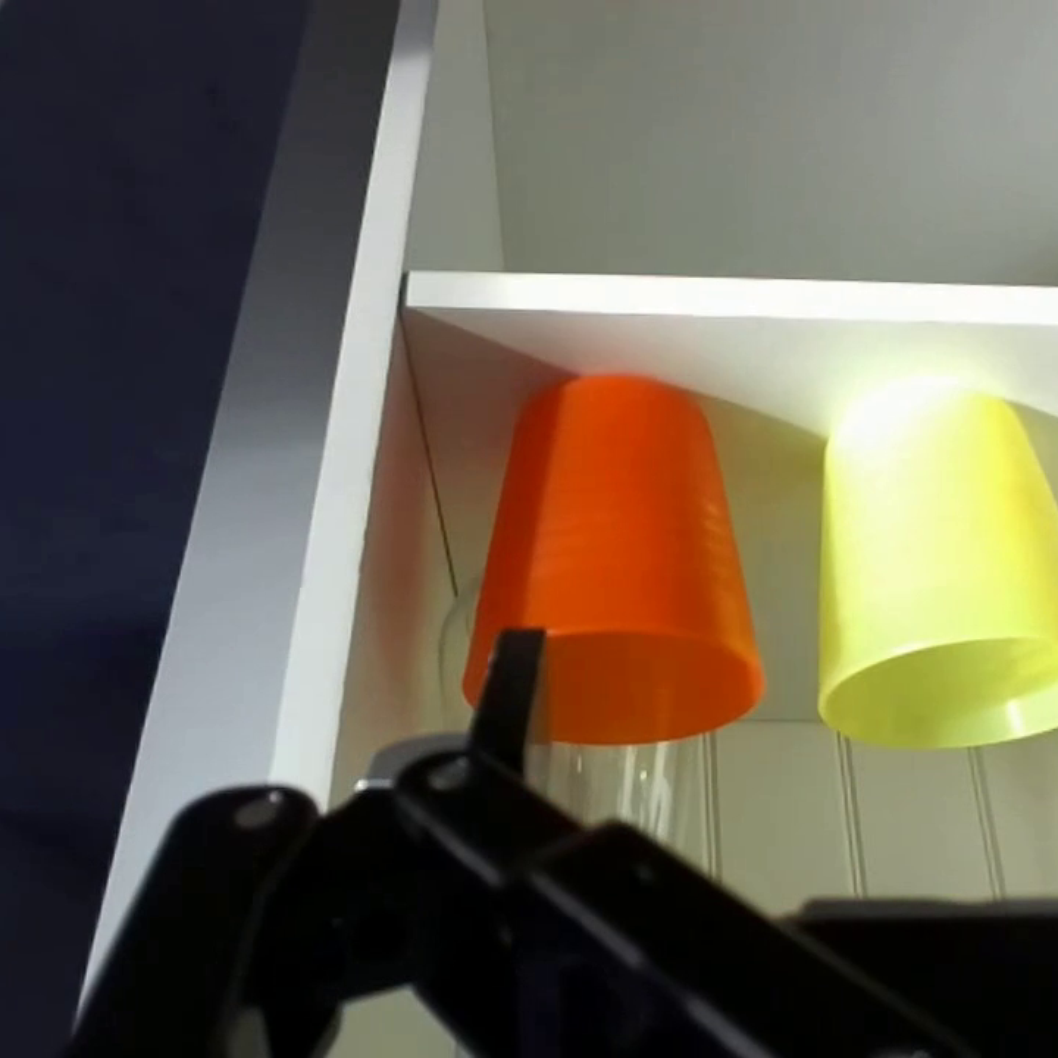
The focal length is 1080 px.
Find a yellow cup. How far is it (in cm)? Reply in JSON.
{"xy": [945, 550], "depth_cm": 26.7}
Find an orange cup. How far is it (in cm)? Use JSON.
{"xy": [620, 544], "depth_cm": 25.7}
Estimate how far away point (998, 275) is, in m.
0.600
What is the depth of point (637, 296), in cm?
28.0
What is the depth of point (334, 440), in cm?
24.7
